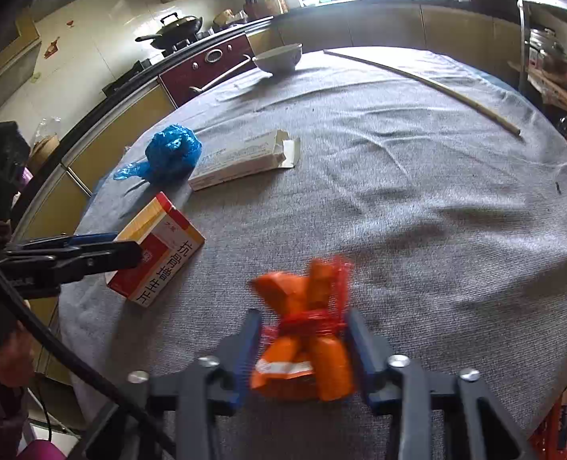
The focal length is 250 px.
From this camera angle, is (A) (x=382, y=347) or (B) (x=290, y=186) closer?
(A) (x=382, y=347)

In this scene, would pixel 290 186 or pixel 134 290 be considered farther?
pixel 290 186

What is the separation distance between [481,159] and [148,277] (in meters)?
0.295

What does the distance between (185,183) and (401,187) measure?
0.786 feet

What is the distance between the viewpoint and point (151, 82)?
0.623m

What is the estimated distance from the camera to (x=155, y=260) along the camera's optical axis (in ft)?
0.558

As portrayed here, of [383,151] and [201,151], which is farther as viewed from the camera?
[201,151]

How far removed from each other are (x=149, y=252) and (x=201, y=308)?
0.190ft

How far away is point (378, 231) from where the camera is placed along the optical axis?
0.484ft

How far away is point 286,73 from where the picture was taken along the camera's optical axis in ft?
1.527

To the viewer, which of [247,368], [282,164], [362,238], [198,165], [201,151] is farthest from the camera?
[201,151]

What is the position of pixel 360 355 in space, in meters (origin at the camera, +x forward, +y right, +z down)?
(0.075, 0.027, 0.044)

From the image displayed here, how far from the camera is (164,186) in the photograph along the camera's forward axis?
301 mm

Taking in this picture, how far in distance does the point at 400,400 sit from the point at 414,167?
0.173 meters

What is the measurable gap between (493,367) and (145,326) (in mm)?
238

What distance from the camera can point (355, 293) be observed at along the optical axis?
5.09 inches

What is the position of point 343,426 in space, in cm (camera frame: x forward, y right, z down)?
(8.7, 2.7, 9.4)

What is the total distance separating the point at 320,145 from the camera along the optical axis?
0.760 feet

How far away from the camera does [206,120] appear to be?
16.31 inches

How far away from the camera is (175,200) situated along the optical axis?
0.868 feet

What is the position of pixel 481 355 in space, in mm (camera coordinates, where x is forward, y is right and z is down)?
(80, 99, 61)

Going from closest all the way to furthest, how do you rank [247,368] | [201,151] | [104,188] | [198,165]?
[247,368], [198,165], [201,151], [104,188]

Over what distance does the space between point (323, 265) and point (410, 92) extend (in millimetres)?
292
